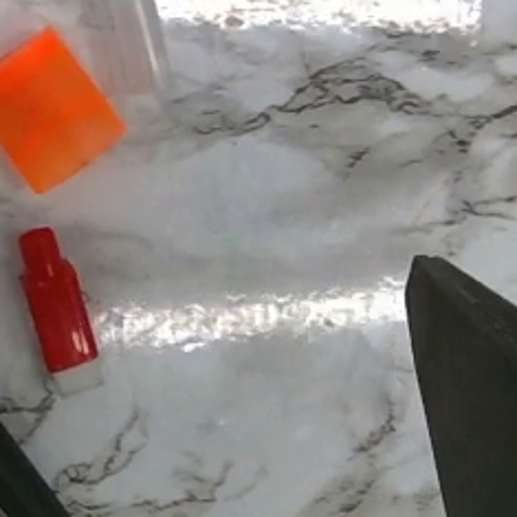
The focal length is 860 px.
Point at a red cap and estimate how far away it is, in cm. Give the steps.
Location: (51, 280)
Edge pixels: (35, 229), (74, 367)
Span in pixels = sqrt((74 - 35)^2 + (367 - 229)^2) = 143 px
Physical span ≈ 3.4 cm
Distance = focal length * physical span / span in pixels = 860 * 3.4 / 143 = 20.4 cm
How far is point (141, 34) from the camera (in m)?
0.206
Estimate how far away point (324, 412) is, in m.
0.248
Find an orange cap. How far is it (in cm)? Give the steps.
Location: (36, 102)
Edge pixels: (5, 58), (84, 164)
Span in pixels = sqrt((84 - 5)^2 + (164 - 58)^2) = 132 px
Physical span ≈ 3.0 cm
Distance = focal length * physical span / span in pixels = 860 * 3.0 / 132 = 19.5 cm
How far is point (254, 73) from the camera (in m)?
0.227
